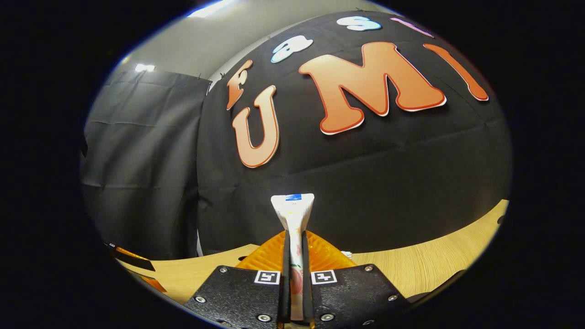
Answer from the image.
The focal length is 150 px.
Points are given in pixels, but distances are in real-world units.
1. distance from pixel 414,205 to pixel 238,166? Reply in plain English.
From pixel 414,205 to pixel 238,166 it is 24.4 inches.
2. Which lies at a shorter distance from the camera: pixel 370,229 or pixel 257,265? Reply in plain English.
For pixel 370,229 versus pixel 257,265, closer to the camera is pixel 257,265.
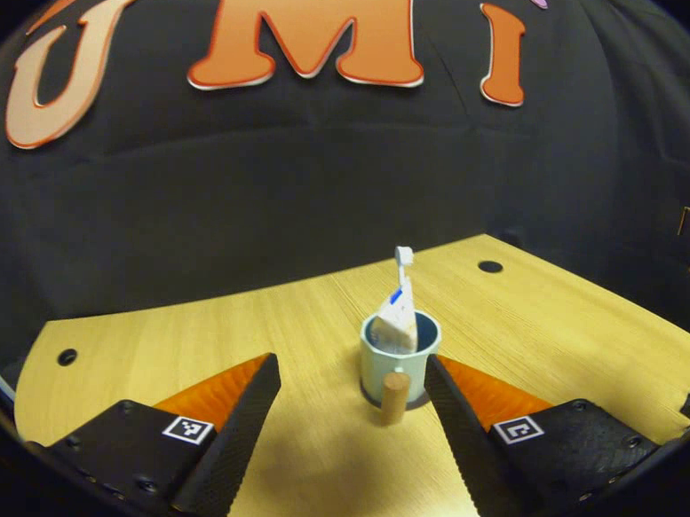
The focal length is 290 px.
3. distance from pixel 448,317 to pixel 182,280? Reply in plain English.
From pixel 448,317 to pixel 182,280 it is 19.3 inches.
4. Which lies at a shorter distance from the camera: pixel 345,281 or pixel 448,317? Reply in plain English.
For pixel 345,281 versus pixel 448,317, closer to the camera is pixel 448,317.
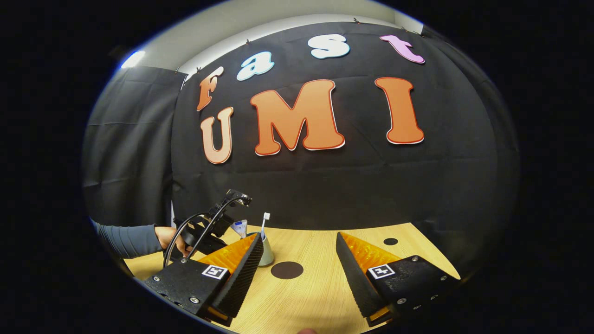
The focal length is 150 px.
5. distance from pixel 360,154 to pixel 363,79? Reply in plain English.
From pixel 360,154 to pixel 363,79 it is 12.6 inches.
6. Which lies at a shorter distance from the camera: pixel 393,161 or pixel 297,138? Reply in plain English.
For pixel 393,161 versus pixel 297,138, closer to the camera is pixel 393,161.
